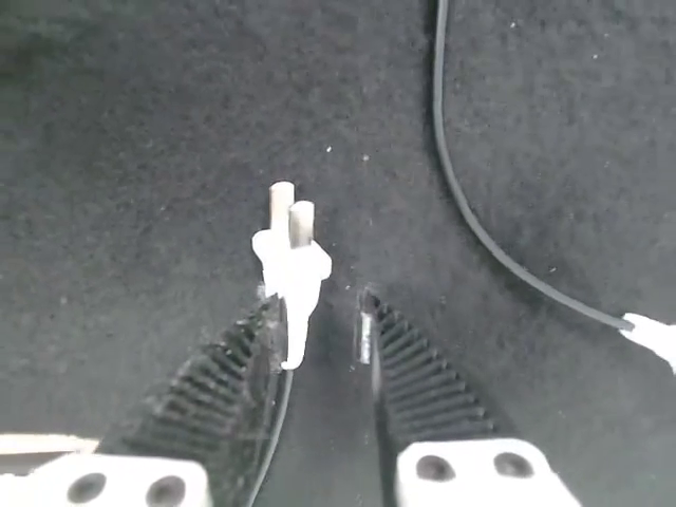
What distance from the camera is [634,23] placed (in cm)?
13.2

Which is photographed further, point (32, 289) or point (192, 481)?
point (32, 289)

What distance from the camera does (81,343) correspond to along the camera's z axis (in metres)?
0.14

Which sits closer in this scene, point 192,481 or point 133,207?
point 192,481

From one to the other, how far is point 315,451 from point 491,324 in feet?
0.23

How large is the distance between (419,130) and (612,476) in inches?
6.00

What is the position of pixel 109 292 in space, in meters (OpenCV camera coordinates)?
(-0.062, 0.013, 0.133)

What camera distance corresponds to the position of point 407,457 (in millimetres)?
76

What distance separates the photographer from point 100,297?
13.4 centimetres

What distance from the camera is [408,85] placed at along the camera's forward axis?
0.421ft

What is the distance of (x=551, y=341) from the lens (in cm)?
15.8

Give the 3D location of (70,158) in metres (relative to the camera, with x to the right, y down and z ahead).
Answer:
(-0.066, -0.022, 0.122)

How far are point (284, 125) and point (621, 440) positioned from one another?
165mm

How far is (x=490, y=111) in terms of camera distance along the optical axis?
13.3 centimetres

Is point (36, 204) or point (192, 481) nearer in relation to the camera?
point (192, 481)

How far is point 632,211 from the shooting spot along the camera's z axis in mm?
149

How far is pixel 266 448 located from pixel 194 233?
0.242 ft

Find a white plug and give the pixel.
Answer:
(290,265)
